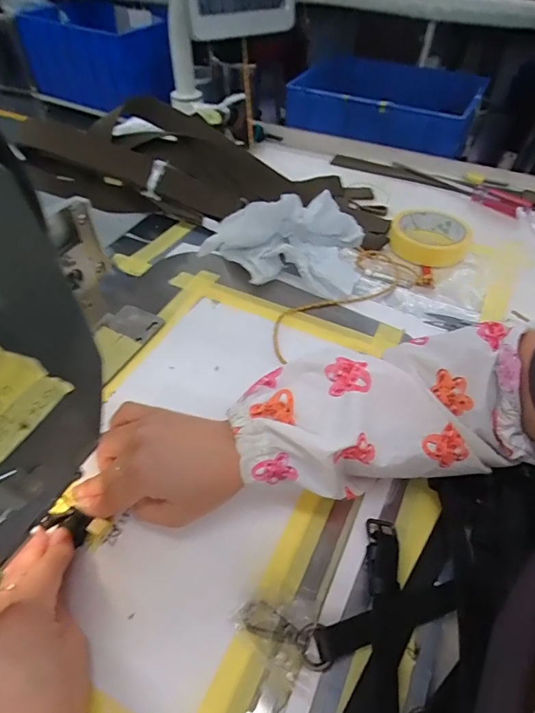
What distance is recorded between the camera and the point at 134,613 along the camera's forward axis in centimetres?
27.1

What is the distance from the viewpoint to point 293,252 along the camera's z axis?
0.452m

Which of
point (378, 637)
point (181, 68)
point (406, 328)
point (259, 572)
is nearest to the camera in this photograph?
point (378, 637)

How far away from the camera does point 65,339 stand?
17.0 cm

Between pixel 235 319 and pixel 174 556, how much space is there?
0.765 feet

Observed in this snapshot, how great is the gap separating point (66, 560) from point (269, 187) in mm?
529

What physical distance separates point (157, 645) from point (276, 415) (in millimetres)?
156

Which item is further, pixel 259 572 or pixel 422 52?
pixel 422 52

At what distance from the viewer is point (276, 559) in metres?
0.291

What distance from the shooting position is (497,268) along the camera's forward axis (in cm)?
52.6

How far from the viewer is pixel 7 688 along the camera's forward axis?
0.200 m

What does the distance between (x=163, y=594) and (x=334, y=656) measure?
11.1 centimetres

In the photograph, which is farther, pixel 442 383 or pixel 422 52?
pixel 422 52

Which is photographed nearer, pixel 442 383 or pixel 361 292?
pixel 442 383

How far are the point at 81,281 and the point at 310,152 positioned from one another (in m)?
0.510

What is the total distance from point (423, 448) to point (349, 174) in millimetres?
527

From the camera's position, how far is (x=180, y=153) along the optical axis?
61.7 centimetres

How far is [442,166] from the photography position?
2.223 feet

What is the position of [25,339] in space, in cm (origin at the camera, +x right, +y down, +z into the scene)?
(-8.6, -0.6, 15.3)

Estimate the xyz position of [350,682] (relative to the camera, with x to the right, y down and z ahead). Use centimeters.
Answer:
(4.7, 18.4, 24.4)

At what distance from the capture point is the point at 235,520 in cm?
30.9

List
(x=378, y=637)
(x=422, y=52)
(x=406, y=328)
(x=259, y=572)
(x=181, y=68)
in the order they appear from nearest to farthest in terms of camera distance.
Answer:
(x=378, y=637), (x=259, y=572), (x=406, y=328), (x=181, y=68), (x=422, y=52)

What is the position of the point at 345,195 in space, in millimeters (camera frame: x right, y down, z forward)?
(112, -230, 617)
